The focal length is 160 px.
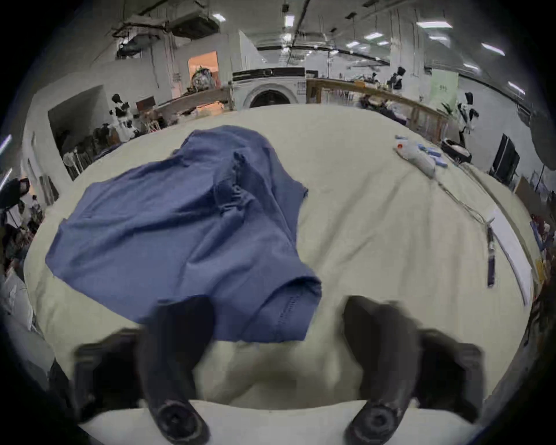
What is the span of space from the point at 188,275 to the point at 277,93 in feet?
4.726

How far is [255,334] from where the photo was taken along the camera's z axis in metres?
0.089

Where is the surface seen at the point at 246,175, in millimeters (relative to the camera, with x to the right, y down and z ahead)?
(-32, -48, 161)

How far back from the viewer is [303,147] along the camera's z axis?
29.2 cm

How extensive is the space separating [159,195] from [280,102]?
1.336 metres

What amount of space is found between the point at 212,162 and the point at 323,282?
0.839ft

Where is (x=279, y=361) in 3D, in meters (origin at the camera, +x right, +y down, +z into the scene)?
(0.001, 0.088, 0.080)

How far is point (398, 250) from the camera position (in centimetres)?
12.8

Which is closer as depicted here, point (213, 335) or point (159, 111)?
point (213, 335)

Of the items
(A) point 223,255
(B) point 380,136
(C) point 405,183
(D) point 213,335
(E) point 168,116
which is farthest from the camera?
(E) point 168,116

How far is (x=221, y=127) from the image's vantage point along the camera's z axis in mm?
320

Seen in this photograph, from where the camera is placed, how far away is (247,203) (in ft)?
0.463

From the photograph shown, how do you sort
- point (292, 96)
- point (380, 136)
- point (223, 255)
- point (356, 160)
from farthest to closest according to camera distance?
point (292, 96)
point (380, 136)
point (356, 160)
point (223, 255)

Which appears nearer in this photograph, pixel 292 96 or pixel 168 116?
pixel 292 96

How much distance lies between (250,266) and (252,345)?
0.055 m

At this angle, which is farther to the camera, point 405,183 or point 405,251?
point 405,183

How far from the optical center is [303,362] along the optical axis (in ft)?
0.259

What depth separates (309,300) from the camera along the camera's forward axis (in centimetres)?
9.1

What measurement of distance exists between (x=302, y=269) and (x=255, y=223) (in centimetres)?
5.6

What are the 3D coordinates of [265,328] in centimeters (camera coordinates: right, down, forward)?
(-0.8, 6.4, 8.6)

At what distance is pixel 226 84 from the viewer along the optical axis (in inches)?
40.35

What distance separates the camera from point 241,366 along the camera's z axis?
0.078 m

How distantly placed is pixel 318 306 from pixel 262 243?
58mm
